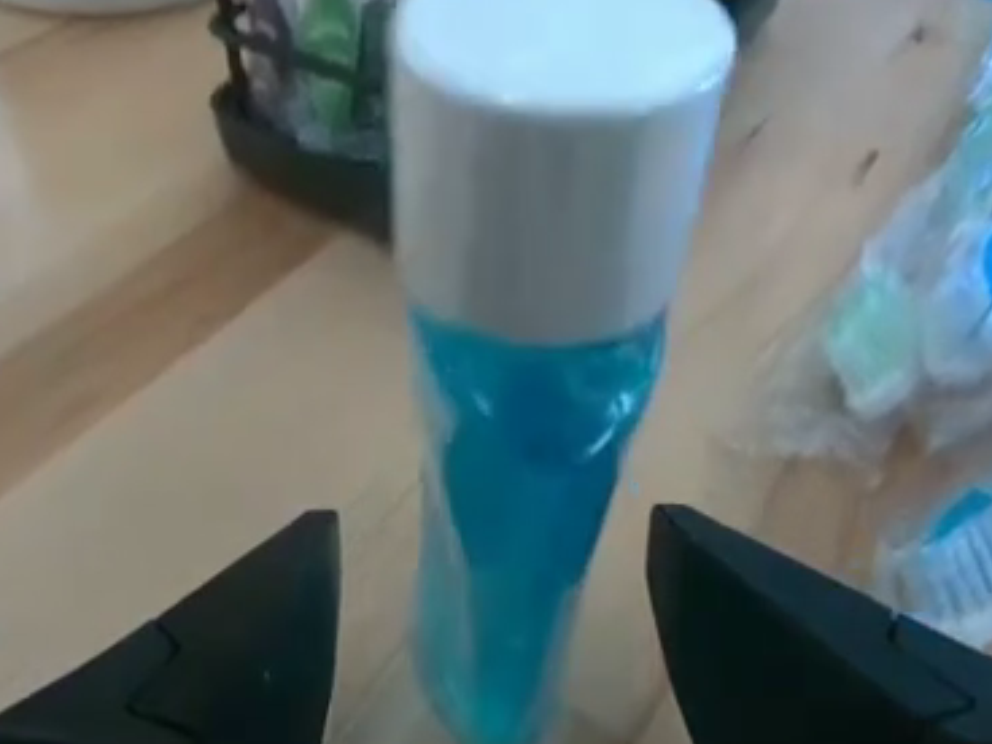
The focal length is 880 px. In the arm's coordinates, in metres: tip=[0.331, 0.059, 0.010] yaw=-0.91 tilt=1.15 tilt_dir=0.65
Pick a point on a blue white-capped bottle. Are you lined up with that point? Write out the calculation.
Blue white-capped bottle: at (543, 365)
Spot straight below the gripper: (504, 525)
Offset right in the picture ~ -0.002 m
Offset up in the picture ~ -0.021 m, after correcting for the viewing angle (in raw pixels, the point is above the landing spot)
Picture right, in the arm's axes = (cos(yaw), sin(yaw)) = (cos(-0.91), sin(-0.91)) = (0.614, -0.790)
Picture up, in the arm's axes = (-sin(yaw), cos(yaw)) = (0.790, 0.614)
Move = offset right * picture right + offset up * picture up = -0.002 * (0.614, -0.790) + (-0.021) * (0.790, 0.614) = (-0.018, -0.011) m
Goal = tip + move = (0.331, 0.059) + (-0.018, -0.011) = (0.313, 0.048) m
Distance to move = sqrt((-0.018)**2 + (-0.011)**2) = 0.021 m
Lined up (within 0.02 m)? 0.021 >= 0.02, so no
